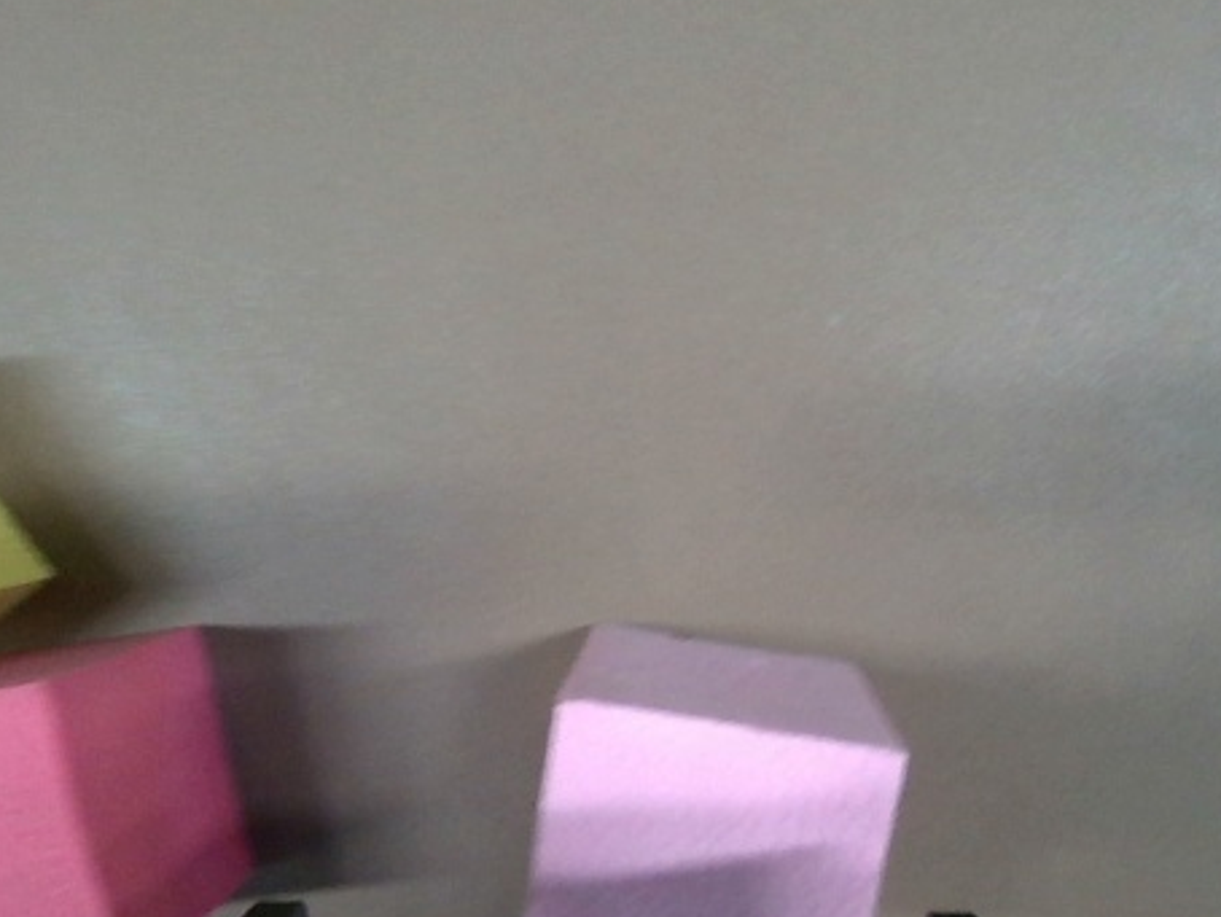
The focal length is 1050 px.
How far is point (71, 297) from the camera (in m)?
0.227
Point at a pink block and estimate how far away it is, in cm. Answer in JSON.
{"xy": [719, 775], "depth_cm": 17.3}
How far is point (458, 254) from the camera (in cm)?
22.5
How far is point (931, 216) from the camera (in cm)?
22.3
